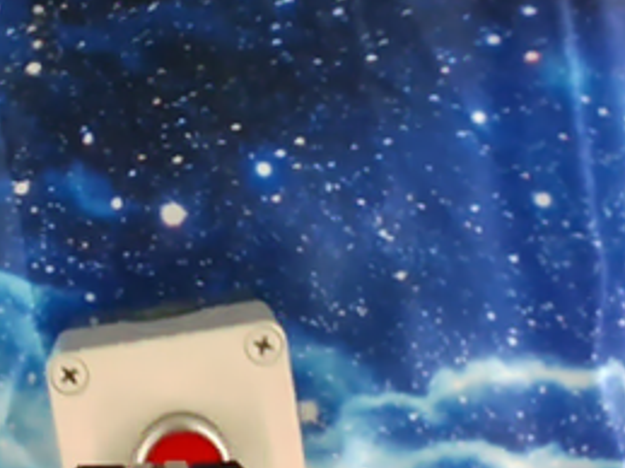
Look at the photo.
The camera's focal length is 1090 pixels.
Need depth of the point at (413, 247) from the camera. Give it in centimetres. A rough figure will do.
Estimated at 40 centimetres.
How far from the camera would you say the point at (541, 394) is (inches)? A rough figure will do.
16 inches or so.
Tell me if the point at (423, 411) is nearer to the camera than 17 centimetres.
no
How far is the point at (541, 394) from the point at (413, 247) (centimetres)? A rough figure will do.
Close to 7 centimetres.
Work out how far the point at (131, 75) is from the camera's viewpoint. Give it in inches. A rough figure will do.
Depth: 15 inches.
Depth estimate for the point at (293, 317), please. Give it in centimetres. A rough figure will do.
The camera is 39 centimetres from the point at (293, 317).
